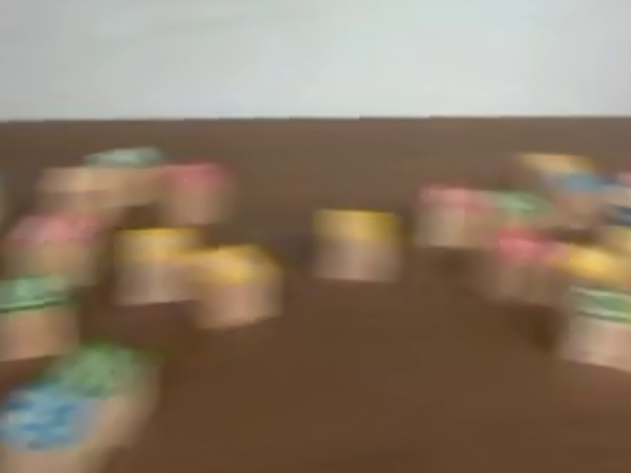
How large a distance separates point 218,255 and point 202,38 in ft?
0.888

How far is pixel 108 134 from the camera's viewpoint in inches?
22.75

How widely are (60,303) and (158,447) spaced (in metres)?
0.113

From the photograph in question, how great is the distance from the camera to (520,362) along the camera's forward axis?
38.7 cm

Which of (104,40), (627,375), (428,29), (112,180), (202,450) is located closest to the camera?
(202,450)

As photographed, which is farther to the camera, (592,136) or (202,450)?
(592,136)

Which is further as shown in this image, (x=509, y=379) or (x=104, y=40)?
(x=104, y=40)

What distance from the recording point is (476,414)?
13.80 inches

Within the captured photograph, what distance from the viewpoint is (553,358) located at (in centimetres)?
39.2

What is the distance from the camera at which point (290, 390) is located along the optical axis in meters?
0.351

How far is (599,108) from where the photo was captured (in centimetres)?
72.6

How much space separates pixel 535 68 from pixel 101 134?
16.09 inches

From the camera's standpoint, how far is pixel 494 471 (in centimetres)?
32.2

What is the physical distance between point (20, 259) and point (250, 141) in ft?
0.807

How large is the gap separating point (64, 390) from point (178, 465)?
0.058 meters

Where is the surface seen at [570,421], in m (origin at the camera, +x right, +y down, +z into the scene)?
(0.123, 0.089, 0.353)

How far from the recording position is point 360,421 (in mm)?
338

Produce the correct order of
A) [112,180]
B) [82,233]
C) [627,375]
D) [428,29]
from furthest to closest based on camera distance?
[428,29], [112,180], [82,233], [627,375]

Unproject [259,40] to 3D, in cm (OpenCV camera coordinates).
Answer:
(-4.8, -16.8, 60.0)

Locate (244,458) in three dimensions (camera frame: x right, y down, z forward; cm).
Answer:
(-3.1, 9.6, 31.3)

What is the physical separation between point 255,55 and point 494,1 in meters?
0.221

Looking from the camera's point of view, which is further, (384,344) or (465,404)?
(384,344)

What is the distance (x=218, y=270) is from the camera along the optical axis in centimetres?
37.7
